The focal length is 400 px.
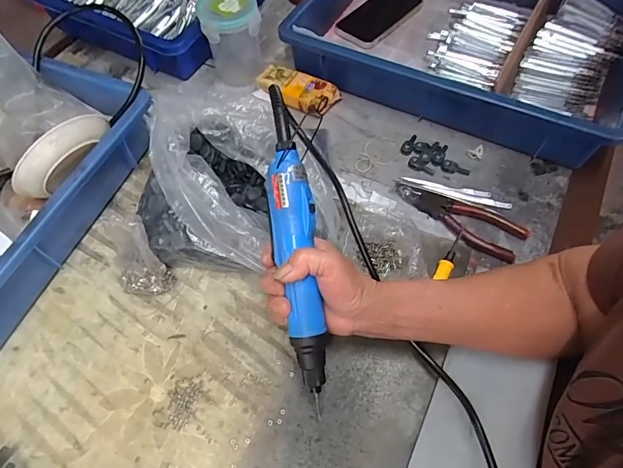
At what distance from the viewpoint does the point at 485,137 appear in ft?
1.635

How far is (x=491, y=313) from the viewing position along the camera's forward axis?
1.106 feet

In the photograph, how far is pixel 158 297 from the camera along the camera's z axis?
429 mm

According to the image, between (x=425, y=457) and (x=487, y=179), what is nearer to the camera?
(x=425, y=457)

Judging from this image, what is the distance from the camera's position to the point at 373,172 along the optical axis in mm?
497

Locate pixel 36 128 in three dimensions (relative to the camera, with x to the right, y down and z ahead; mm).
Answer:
(-305, -118, 447)

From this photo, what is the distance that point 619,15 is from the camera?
1.667 feet

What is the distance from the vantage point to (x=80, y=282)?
0.439m

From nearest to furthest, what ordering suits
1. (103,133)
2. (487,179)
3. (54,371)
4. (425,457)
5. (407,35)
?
(425,457)
(54,371)
(103,133)
(487,179)
(407,35)

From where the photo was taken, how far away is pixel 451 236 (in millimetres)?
448

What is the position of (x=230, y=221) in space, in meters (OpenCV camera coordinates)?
(-0.079, -0.012, 0.395)

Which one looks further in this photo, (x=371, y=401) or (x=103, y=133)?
(x=103, y=133)

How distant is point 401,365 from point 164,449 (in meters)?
0.228

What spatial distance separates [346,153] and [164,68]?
0.298 metres

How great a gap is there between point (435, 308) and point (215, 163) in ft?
0.938

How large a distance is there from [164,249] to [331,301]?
19.2 centimetres

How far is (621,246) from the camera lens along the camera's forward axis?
28.5 cm

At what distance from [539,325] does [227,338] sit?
0.933 ft

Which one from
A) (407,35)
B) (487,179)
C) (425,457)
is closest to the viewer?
(425,457)

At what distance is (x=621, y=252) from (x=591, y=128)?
18.9cm

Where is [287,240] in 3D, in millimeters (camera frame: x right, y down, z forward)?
(-21, 5, 348)

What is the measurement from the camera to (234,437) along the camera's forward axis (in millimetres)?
362

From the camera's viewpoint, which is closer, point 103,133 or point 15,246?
point 15,246
